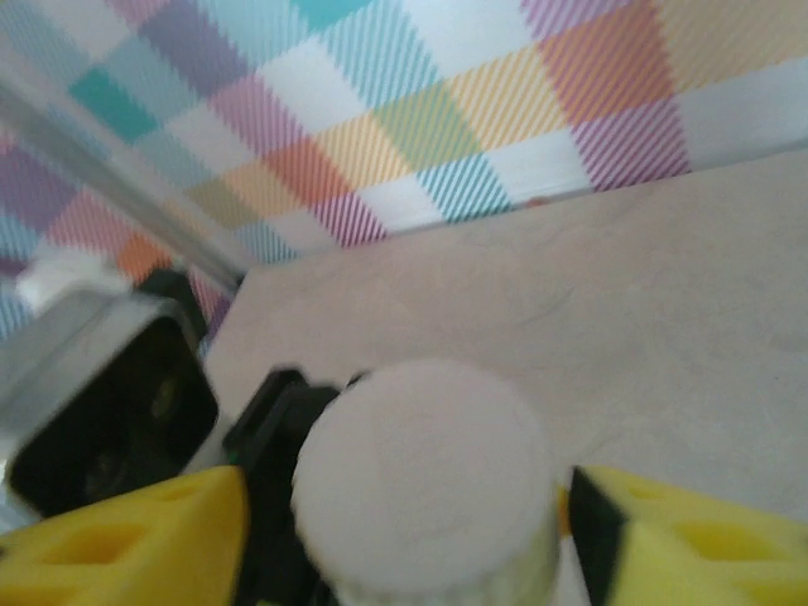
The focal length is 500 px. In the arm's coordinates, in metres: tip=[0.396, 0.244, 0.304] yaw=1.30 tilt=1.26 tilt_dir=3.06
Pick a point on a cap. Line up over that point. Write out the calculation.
Cap: pixel (423, 480)
Going straight down, the gripper lands at: (406, 491)
Gap right in the image ~ 0.014 m
Gap up in the image ~ -0.008 m (measured in the arm's xy plane; from this camera angle, the point appears above the landing spot)
Image right, in the arm's axes = (cos(yaw), sin(yaw)) = (cos(1.30), sin(1.30)) = (0.267, 0.964)
Image up, in the arm's axes = (-sin(yaw), cos(yaw)) = (-0.964, 0.267)
Move = gap right * image right + gap up * image up = 0.014 * (0.267, 0.964) + (-0.008) * (-0.964, 0.267) = (0.011, 0.011) m
New position = tip + move = (0.396, 0.244) + (0.011, 0.011) = (0.407, 0.255) m
Length of the move = sqrt(0.011**2 + 0.011**2) = 0.016 m
Lined up to begin with (within 0.02 m)? 0.016 < 0.02, so yes
